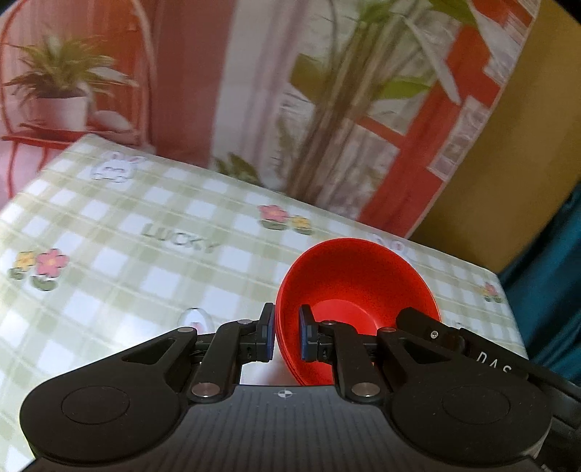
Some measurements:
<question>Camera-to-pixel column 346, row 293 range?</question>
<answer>20 centimeters.</answer>
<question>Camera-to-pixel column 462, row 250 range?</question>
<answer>47 centimeters.</answer>
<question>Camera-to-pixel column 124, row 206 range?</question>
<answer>29 centimeters.</answer>
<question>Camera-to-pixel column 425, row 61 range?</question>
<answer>25 centimeters.</answer>
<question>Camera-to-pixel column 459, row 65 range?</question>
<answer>24 centimeters.</answer>
